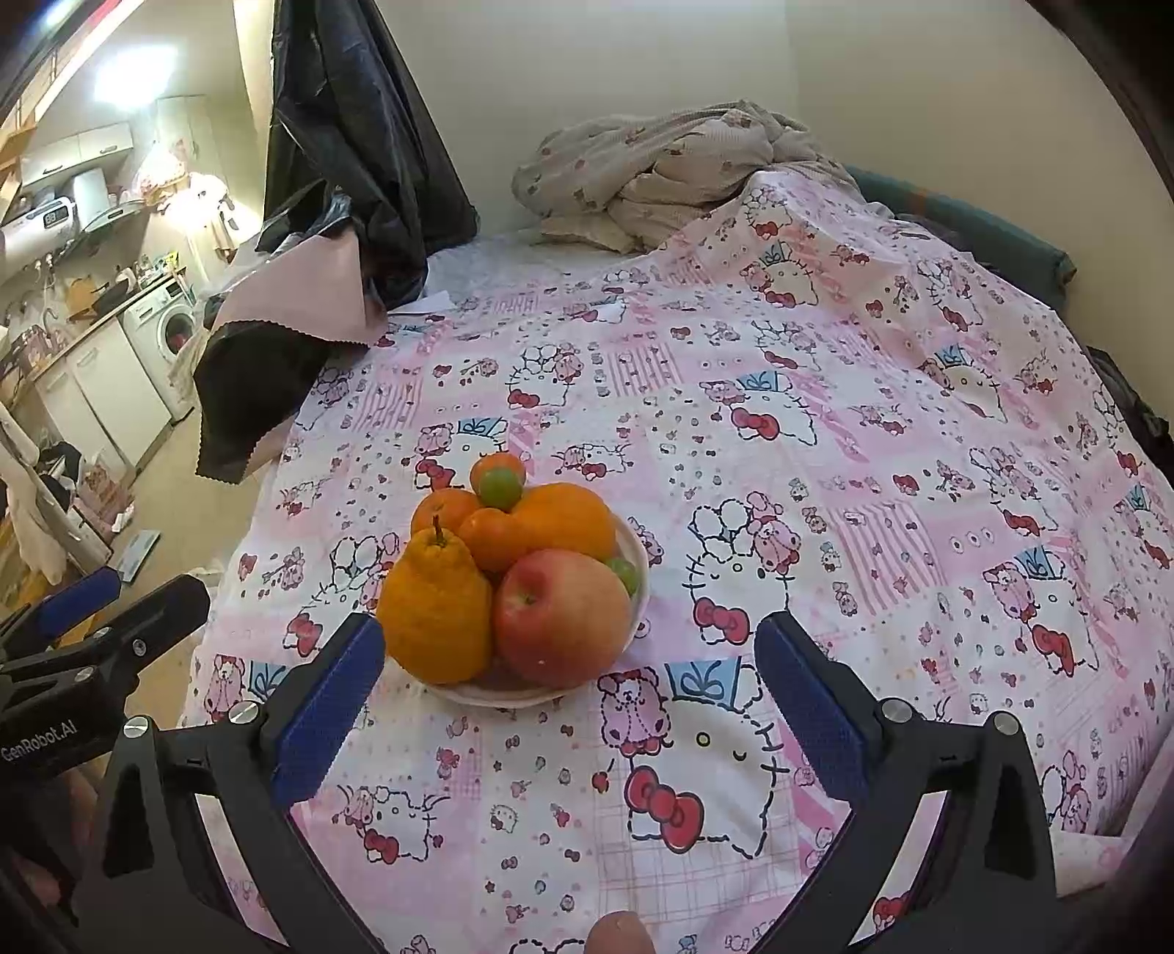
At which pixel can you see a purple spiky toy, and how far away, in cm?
Not in view.
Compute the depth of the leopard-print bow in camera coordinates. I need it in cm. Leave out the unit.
Can't see any leopard-print bow.
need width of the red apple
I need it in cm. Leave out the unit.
7.9
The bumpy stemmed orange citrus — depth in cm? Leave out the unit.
23.8
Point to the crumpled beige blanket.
(660, 175)
